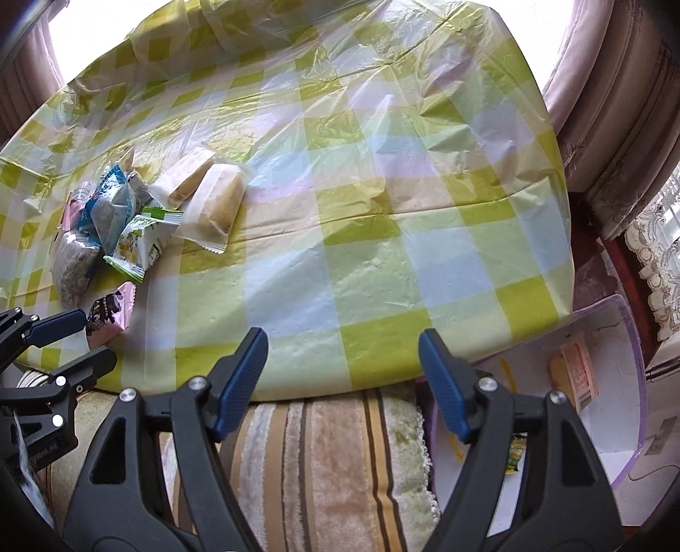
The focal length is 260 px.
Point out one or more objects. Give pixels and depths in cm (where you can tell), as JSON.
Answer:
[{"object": "striped rug", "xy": [322, 467], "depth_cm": 9.6}, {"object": "yellow packet", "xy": [573, 373]}]

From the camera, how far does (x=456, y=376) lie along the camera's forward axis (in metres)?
0.078

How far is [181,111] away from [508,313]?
47.8cm

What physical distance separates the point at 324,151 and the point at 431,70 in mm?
180

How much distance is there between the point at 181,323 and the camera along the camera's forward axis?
15.1 cm

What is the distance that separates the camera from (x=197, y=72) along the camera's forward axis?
1.215 feet

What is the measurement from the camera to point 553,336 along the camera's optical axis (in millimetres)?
255

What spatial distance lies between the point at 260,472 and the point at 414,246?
0.550 ft

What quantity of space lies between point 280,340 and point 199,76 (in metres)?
0.546

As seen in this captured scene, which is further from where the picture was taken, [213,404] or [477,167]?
[477,167]

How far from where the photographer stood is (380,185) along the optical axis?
0.204 meters

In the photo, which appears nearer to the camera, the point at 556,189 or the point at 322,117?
the point at 556,189

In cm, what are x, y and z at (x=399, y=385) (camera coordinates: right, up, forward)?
(3.7, -8.0, 15.7)

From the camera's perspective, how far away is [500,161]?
0.199 m

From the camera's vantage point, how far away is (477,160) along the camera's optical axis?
21.2cm

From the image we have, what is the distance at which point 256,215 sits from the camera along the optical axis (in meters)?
0.192

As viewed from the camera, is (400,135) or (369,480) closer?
(369,480)

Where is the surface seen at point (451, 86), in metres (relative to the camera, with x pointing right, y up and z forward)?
(0.120, 0.198, 0.223)
